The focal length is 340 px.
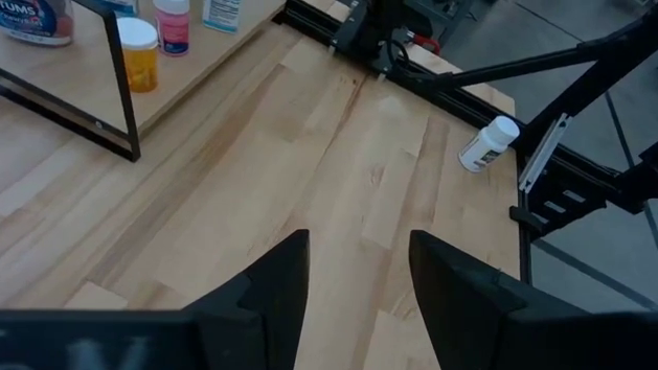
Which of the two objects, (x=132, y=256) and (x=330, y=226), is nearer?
(x=132, y=256)

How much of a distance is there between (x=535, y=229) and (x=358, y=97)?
14.52 inches

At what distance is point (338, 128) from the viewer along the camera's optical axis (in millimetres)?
533

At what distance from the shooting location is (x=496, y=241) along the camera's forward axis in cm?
51.0

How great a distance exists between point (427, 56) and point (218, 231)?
1.992 feet

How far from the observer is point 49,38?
37.2 cm

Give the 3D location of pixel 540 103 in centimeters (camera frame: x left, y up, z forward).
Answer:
(-167.0, 64.1, 264.6)

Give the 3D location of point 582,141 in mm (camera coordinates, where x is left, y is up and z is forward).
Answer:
(-1949, 335, 2567)

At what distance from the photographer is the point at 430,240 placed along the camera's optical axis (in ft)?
0.315

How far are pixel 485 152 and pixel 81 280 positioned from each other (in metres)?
0.556

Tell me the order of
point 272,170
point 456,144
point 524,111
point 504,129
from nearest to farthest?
1. point 272,170
2. point 504,129
3. point 456,144
4. point 524,111

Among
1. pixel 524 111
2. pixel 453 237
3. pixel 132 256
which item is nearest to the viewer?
pixel 132 256

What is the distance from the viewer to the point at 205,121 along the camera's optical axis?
0.454 m

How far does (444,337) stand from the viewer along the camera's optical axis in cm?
8.2

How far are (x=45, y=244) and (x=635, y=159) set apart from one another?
3619 millimetres

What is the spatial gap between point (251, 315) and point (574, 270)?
7.241ft

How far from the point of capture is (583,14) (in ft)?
15.228

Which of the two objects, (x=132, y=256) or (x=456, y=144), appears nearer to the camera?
(x=132, y=256)

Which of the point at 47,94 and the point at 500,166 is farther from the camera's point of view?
the point at 500,166

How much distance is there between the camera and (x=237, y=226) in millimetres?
386

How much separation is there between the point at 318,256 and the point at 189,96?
28.2 cm

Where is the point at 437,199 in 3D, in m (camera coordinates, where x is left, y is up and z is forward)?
(-0.167, -0.022, 0.520)

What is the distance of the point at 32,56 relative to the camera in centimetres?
36.8
